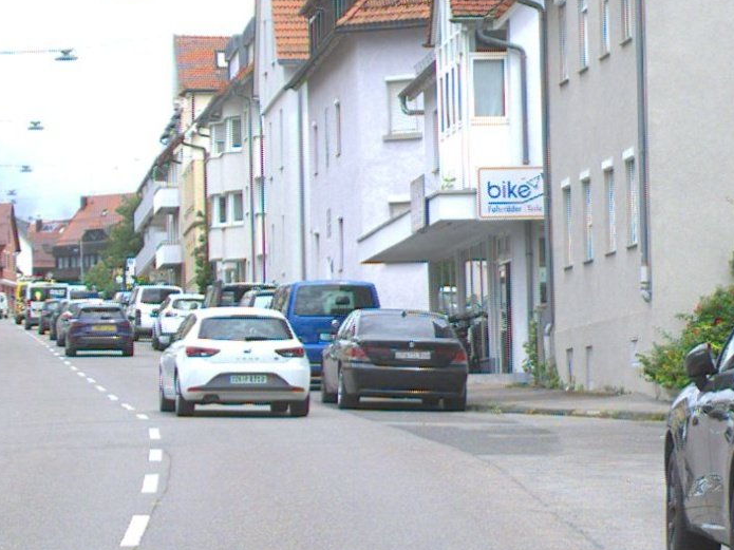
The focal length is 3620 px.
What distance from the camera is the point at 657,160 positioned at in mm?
52994

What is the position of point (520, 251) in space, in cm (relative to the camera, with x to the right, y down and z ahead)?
(293, -44, 6906)

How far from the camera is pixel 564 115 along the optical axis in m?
65.7

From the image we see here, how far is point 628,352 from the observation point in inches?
2177

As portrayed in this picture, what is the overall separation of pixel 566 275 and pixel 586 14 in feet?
25.0

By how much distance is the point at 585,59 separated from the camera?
59338 mm

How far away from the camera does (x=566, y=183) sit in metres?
64.8

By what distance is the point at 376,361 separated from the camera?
5262 centimetres

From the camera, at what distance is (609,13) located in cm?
5687

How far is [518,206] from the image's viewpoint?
2550 inches

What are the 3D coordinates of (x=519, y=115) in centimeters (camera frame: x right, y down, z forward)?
(277, -290, 6601)

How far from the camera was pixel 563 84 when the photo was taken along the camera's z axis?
216ft

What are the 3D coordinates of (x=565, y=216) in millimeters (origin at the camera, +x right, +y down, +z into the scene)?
(3559, -1035, 64852)
